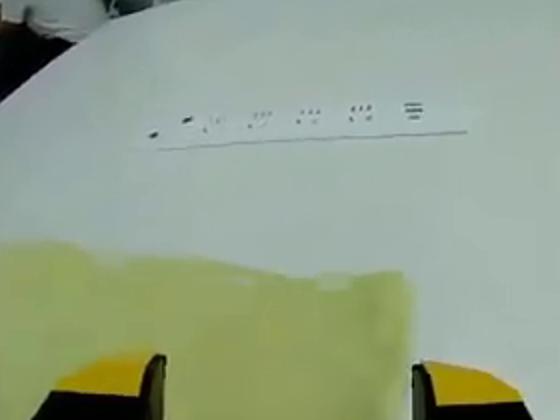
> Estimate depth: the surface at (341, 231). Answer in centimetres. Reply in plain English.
23.8 centimeters, roughly.
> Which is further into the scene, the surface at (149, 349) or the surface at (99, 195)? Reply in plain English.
I'd go with the surface at (99, 195).
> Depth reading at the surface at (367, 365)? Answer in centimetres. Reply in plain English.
It's about 16.9 centimeters away.
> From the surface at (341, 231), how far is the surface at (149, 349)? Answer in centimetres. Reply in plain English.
Somewhere around 12.3 centimeters.
